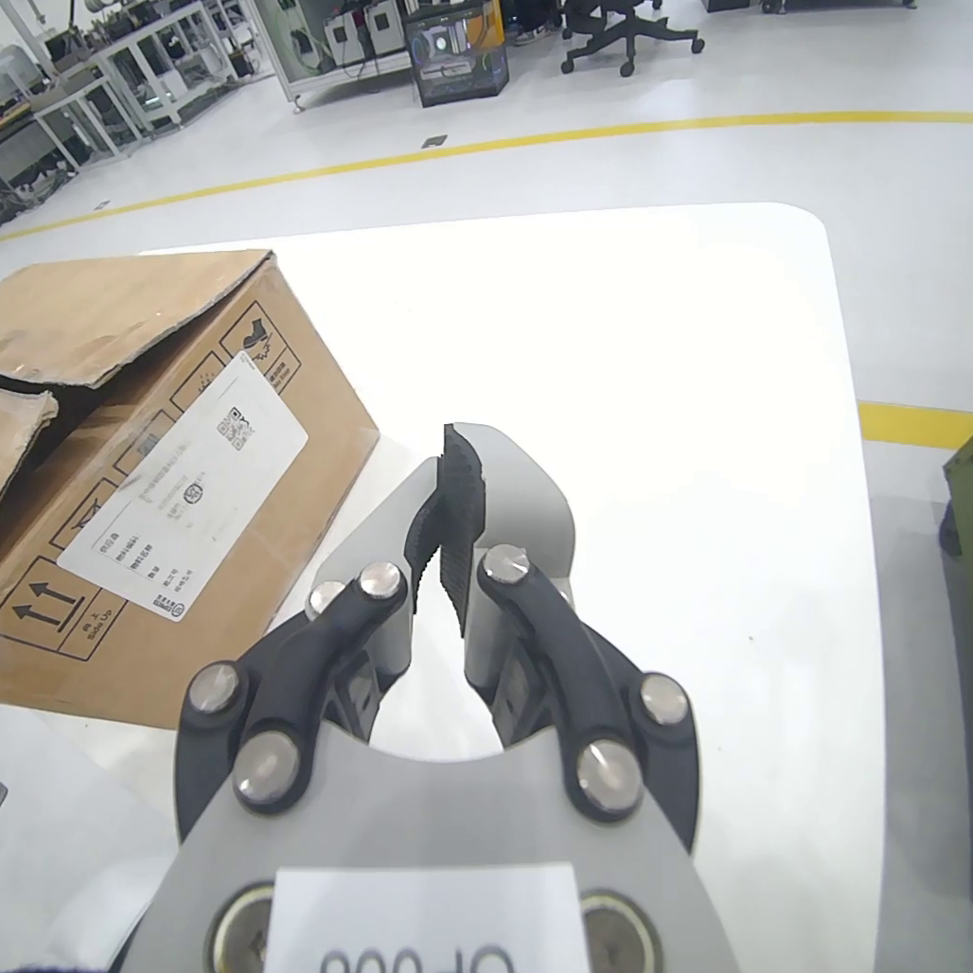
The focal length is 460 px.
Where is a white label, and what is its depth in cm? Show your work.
Location: (187, 510)
Opposite edges: (115, 593), (277, 395)
Apparent span = √((277 - 115)² + (593 - 395)²) = 256 px
Physical span ≈ 12.5 cm
Distance = focal length · physical span / apparent span = 460 · 12.5 / 256 = 22.5 cm
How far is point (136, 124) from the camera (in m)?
3.834
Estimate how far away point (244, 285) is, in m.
0.230
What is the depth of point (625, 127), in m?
1.818
